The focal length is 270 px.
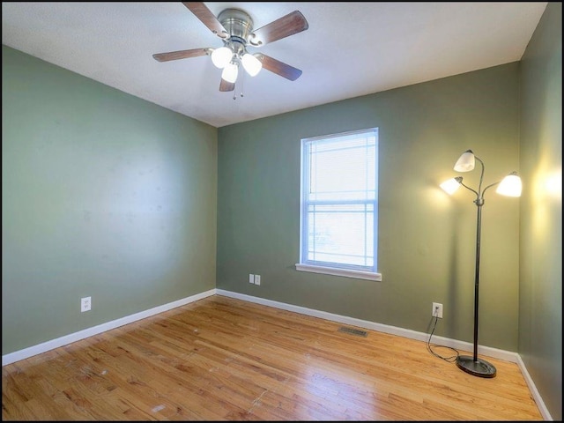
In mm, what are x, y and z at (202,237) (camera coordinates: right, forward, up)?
(-1071, 3648, -349)

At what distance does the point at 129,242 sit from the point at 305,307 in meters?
2.02

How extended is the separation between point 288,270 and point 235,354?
120 centimetres

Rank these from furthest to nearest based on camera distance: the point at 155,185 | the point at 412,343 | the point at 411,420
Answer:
the point at 155,185, the point at 412,343, the point at 411,420

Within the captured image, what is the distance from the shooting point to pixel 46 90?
2223 millimetres

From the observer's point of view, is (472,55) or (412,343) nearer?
(472,55)

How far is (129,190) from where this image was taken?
9.22ft

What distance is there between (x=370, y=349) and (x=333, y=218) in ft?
4.25

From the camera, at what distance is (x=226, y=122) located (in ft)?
12.1

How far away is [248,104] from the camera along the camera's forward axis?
119 inches

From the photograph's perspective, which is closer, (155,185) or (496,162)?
(496,162)

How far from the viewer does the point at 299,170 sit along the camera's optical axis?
3158 mm

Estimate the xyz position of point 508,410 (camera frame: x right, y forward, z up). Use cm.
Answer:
(134, 161, -118)

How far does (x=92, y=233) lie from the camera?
8.27 feet

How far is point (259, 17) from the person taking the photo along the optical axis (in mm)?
1729

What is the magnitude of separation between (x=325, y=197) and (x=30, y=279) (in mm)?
2713

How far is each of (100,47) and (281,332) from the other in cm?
281

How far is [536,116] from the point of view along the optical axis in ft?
5.82

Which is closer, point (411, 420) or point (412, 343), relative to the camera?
point (411, 420)

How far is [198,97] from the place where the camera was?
113 inches

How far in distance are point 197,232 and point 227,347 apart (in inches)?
66.0

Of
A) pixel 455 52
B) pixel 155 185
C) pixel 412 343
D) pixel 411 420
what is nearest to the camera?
pixel 411 420

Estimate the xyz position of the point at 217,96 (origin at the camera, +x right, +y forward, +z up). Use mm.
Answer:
(-680, 2852, 1207)
